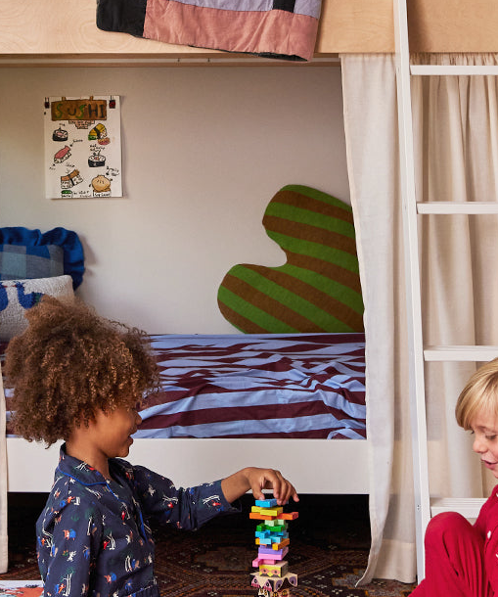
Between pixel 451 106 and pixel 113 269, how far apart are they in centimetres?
164

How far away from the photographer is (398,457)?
2.70m

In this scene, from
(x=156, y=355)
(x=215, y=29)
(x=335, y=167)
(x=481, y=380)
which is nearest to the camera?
(x=481, y=380)

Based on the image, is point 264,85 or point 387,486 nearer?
point 387,486

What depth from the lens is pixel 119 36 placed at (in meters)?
2.57

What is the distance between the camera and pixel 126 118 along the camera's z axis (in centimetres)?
380

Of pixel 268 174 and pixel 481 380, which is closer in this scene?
pixel 481 380

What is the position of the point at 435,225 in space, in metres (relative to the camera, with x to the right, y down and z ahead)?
(0.46, -0.18, 2.65)

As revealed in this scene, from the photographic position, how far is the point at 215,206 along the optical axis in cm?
389

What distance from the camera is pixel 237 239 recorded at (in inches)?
154

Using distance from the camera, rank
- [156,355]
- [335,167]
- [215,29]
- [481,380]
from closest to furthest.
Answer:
[481,380]
[215,29]
[156,355]
[335,167]

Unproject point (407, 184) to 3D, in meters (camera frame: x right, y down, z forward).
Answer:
(0.36, -0.26, 2.46)

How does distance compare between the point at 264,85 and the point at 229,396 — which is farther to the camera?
the point at 264,85

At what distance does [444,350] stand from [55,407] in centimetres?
93

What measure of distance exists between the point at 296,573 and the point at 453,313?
2.52 ft

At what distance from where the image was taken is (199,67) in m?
3.80

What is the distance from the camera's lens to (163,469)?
8.97ft

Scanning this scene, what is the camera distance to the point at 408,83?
2.45 m

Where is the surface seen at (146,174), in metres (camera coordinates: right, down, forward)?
(-0.37, -0.45, 3.85)

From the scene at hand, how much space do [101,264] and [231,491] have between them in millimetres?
2003

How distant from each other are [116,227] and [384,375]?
1.51 meters

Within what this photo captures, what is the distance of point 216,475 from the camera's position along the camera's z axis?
2738 mm

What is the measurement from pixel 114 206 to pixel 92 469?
2.10 m
